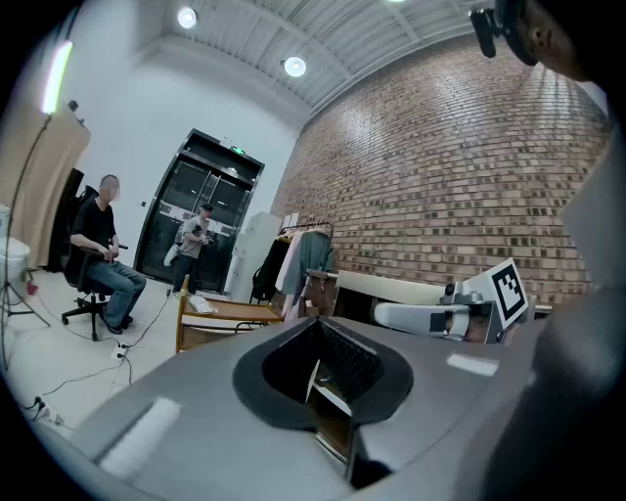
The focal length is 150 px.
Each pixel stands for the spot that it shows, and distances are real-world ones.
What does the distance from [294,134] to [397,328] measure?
17.388 ft

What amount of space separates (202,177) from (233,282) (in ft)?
8.006

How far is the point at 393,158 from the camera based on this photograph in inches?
49.39

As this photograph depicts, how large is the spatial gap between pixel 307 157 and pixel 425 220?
2.777m

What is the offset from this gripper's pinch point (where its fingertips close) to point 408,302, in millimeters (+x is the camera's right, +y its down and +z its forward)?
(331, 144, 347)

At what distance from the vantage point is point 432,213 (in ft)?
2.912

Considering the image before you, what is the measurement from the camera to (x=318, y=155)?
98.68 inches

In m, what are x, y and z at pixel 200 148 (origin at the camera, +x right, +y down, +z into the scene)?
(-2.605, -2.291, 2.500)

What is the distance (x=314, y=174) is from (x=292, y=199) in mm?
618

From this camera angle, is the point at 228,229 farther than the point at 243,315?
Yes

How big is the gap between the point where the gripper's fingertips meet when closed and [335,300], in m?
0.636

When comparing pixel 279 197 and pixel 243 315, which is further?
pixel 279 197

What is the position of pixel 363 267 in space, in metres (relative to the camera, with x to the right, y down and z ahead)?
(0.426, 0.169, 1.219)

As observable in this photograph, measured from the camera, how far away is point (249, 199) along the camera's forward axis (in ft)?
10.736

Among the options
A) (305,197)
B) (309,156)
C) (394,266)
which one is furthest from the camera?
(309,156)

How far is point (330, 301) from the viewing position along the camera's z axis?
2.455 feet

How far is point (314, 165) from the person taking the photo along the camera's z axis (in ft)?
8.141

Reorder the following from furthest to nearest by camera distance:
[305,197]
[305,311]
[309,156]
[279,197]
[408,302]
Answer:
[279,197] > [309,156] > [305,197] > [305,311] > [408,302]

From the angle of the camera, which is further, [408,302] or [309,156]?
[309,156]

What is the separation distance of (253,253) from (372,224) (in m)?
2.006

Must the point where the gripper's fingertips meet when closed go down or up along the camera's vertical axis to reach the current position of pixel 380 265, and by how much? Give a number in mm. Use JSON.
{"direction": "down", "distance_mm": 89}

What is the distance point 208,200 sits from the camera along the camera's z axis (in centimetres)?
281.9

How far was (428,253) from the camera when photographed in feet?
2.794

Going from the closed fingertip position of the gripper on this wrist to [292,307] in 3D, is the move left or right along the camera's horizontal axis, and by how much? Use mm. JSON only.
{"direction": "left", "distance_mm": 186}

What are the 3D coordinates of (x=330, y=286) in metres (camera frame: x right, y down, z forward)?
(0.089, 0.206, 0.773)

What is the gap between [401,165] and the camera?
46.18 inches

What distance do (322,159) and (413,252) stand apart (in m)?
2.190
